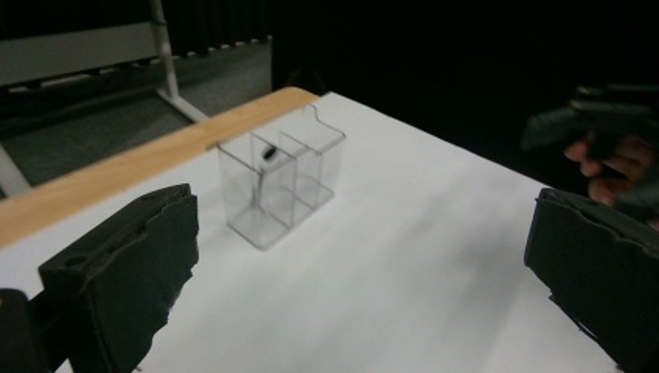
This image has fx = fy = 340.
[request] In the real world, how wide is the organizer located at (296, 177)? A rough figure will do.
[reply] It measures about 13 cm.
